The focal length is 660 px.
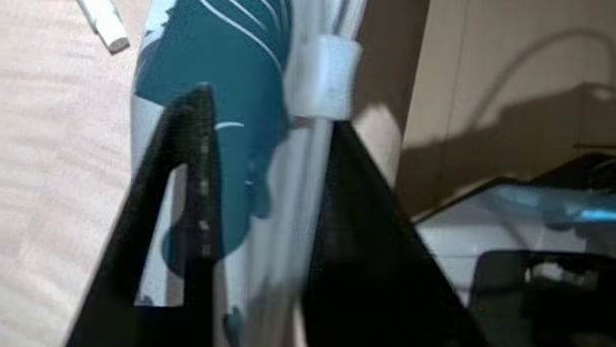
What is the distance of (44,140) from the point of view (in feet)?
0.828

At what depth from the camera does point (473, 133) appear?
1.113 meters

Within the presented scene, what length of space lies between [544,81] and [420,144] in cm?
24.2

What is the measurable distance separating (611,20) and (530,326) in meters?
0.657

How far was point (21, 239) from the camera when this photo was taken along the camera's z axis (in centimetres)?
24.0

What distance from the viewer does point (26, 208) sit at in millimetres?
243

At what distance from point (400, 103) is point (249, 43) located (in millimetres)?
170

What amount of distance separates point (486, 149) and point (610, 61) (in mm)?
279

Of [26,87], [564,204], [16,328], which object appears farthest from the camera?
[564,204]

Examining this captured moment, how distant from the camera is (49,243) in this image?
240mm

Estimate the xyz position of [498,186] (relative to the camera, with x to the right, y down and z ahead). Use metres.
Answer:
(0.221, 0.014, 0.836)

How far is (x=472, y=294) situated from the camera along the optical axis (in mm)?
788

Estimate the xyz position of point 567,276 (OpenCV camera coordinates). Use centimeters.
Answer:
(30.8, 12.4, 87.2)

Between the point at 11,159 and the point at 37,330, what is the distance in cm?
6.9

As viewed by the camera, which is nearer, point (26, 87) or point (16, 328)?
point (16, 328)

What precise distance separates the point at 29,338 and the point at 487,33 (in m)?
1.064

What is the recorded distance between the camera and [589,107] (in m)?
1.153

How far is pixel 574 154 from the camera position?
1124 mm

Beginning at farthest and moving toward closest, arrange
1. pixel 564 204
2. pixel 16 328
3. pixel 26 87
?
1. pixel 564 204
2. pixel 26 87
3. pixel 16 328

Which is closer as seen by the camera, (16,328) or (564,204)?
(16,328)

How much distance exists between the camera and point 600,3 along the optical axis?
1216 mm

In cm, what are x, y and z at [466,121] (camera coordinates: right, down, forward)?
(24.8, -8.6, 111.7)
